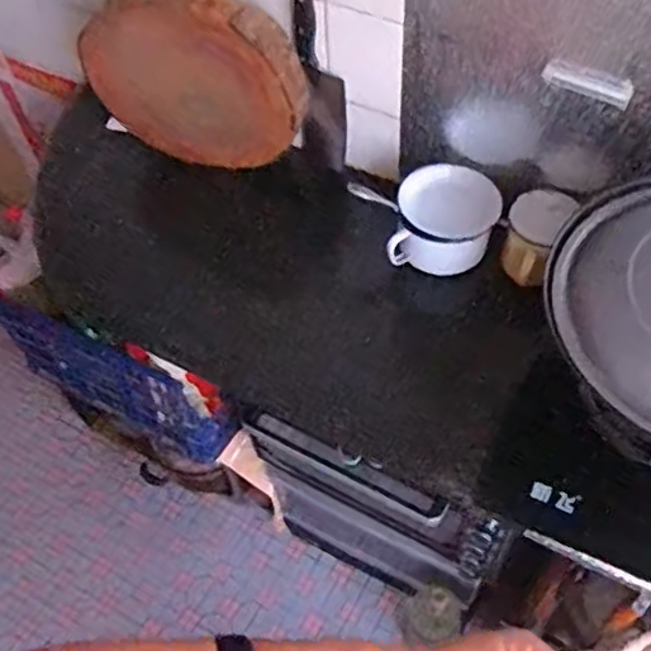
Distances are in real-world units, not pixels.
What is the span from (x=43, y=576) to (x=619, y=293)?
151.6cm

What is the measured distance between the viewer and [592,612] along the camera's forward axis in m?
1.041

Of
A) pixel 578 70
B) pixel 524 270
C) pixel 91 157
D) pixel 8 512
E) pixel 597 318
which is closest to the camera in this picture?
pixel 597 318

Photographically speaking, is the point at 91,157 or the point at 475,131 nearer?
the point at 475,131

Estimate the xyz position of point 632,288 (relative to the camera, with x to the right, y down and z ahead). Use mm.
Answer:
(307, -37, 694)

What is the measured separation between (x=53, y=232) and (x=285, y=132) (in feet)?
1.464

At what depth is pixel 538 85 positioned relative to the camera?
0.905 meters

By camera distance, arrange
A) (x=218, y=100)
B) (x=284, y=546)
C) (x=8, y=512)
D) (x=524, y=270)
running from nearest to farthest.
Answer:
(x=524, y=270) → (x=218, y=100) → (x=284, y=546) → (x=8, y=512)

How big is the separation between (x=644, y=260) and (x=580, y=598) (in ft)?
1.951

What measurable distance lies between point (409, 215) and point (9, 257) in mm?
735

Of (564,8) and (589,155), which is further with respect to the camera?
(589,155)

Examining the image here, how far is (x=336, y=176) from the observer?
3.872ft

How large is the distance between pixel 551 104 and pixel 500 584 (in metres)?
0.730

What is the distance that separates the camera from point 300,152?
3.852ft

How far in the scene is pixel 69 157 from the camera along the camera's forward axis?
1.244 metres

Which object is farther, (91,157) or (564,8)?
(91,157)

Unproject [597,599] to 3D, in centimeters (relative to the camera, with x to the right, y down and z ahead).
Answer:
(41.7, 42.0, 104.4)

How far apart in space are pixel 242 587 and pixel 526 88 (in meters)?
1.132

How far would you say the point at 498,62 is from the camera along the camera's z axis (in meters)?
0.918

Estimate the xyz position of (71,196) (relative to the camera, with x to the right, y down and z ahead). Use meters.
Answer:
(-0.431, -0.217, 1.264)

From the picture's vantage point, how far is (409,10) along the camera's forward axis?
0.934 m

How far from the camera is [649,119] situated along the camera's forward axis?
84.2cm

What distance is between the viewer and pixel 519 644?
16.42 inches
